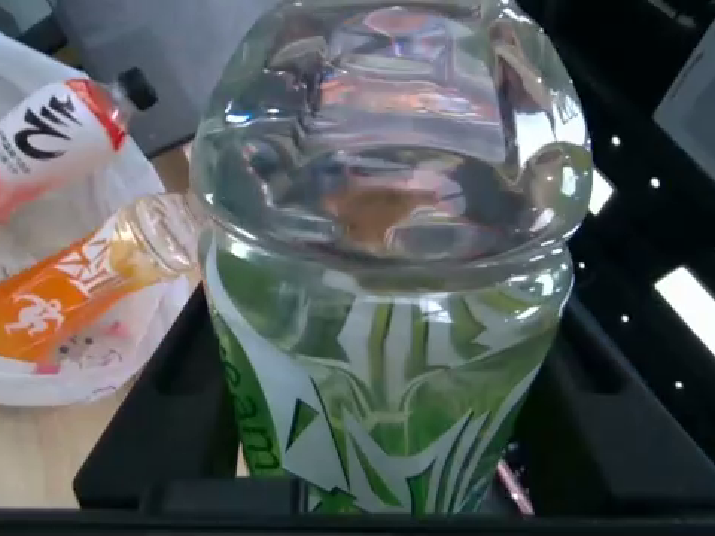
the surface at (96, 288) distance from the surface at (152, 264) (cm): 4.2
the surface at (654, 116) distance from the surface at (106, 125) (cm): 315.0
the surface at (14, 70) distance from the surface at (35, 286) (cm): 17.9
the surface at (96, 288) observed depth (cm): 33.2
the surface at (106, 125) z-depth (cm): 35.5
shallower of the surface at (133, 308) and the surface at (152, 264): surface at (152, 264)
